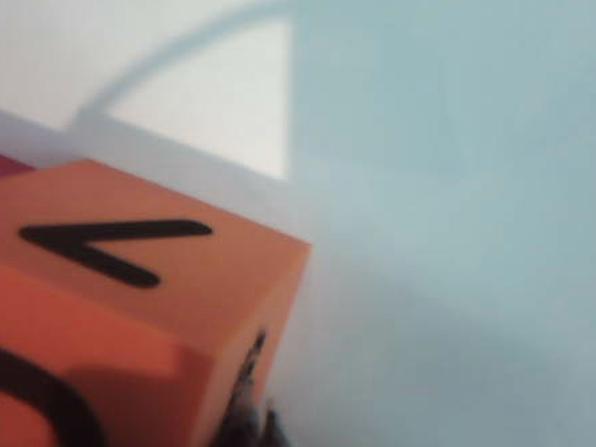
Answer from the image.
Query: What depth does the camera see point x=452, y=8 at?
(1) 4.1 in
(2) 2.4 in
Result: 1
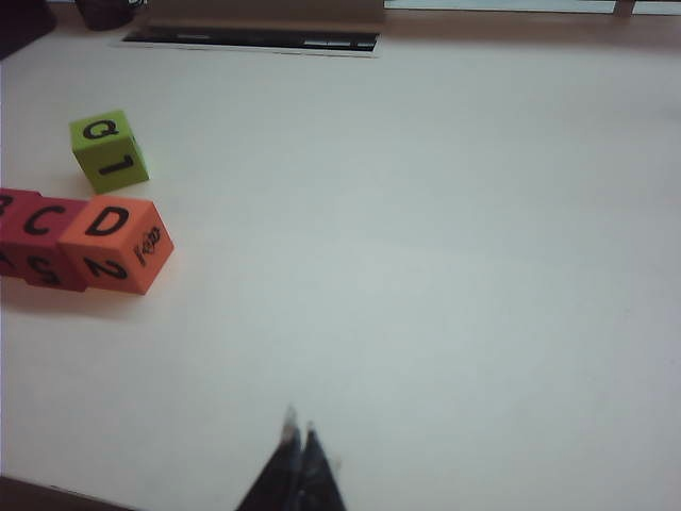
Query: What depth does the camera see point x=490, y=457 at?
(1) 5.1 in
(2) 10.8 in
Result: 2
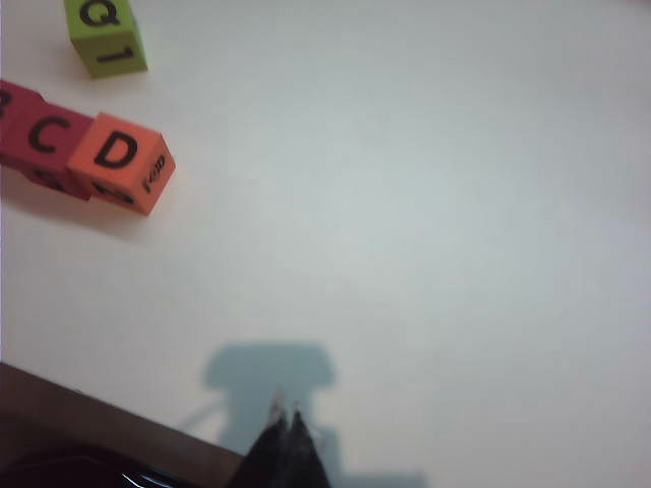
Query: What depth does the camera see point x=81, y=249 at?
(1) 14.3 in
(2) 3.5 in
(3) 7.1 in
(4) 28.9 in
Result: 1
